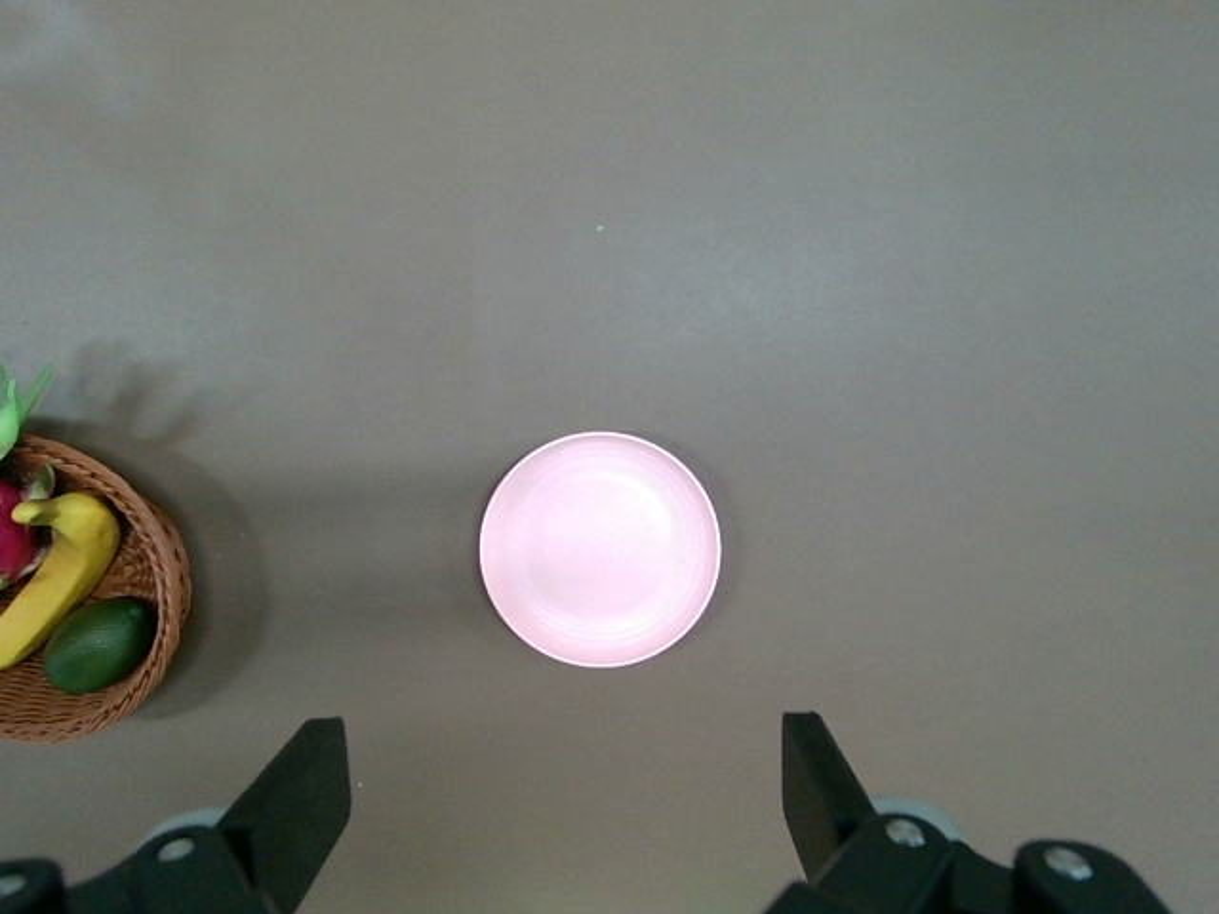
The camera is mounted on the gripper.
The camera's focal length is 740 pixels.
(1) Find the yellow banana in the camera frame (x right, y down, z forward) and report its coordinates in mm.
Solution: [-403, 48, 554]
